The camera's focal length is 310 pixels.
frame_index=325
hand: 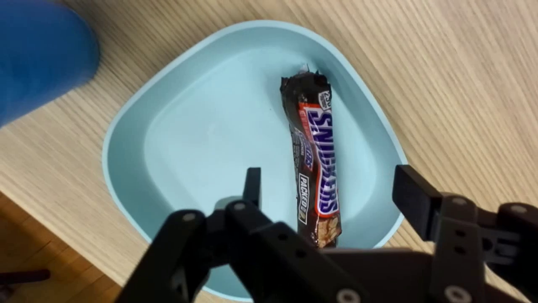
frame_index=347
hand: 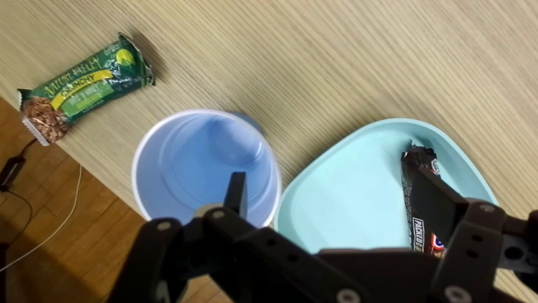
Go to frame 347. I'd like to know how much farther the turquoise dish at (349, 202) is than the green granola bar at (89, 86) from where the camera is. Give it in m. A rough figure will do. 0.04
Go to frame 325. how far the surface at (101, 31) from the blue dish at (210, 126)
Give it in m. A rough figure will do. 0.09
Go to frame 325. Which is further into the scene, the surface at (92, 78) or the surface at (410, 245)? surface at (410, 245)
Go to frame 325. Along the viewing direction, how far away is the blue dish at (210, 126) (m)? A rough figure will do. 0.22
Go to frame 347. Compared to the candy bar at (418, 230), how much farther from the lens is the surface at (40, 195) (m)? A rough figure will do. 0.82
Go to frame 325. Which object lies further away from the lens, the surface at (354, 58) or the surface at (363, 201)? surface at (363, 201)
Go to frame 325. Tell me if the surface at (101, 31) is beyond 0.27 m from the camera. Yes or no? No
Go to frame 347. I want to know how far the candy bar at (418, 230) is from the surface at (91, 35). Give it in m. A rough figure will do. 0.36
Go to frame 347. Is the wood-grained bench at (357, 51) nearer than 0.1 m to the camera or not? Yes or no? No
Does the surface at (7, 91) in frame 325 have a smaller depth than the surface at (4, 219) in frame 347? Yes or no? Yes
